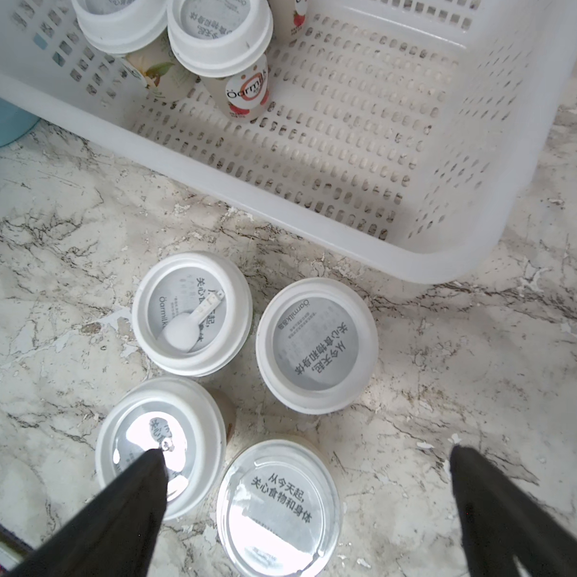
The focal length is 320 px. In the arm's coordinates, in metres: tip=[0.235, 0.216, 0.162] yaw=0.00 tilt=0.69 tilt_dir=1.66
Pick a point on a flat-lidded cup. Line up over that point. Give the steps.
Flat-lidded cup: pixel (280, 504)
Spot straight below the gripper: (317, 407)
Gap right in the picture ≈ -0.020 m
Gap up in the picture ≈ -0.043 m
Picture right, in the arm's axes = (cos(yaw), sin(yaw)) = (cos(0.00), sin(0.00)) = (1.000, 0.000)
Picture up, in the arm's axes = (-sin(yaw), cos(yaw)) = (0.000, 1.000)
Move = gap right × picture right + gap up × picture up = -0.020 × (1.000, 0.000) + (-0.043) × (0.000, 1.000) = (-0.020, -0.043) m
Target = tip + move = (0.235, 0.216) + (-0.020, -0.043) = (0.215, 0.173) m
Distance to move = √((-0.020)² + (-0.043)²) = 0.047 m
Already lined up (within 0.02 m)? 0.047 ≥ 0.02, so no
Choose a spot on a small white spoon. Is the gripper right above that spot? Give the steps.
Small white spoon: pixel (191, 320)
Spot straight below the gripper: (317, 407)
Gap right in the picture ≈ -0.073 m
Gap up in the picture ≈ 0.053 m
Picture right, in the arm's axes = (cos(yaw), sin(yaw)) = (cos(0.00), sin(0.00)) = (1.000, 0.000)
Picture up, in the arm's axes = (-sin(yaw), cos(yaw)) = (0.000, 1.000)
Move = gap right × picture right + gap up × picture up = -0.073 × (1.000, 0.000) + 0.053 × (0.000, 1.000) = (-0.073, 0.053) m
Target = tip + move = (0.235, 0.216) + (-0.073, 0.053) = (0.162, 0.269) m
Distance to move = √((-0.073)² + 0.053²) = 0.090 m
Lined up (within 0.02 m)? 0.090 ≥ 0.02, so no
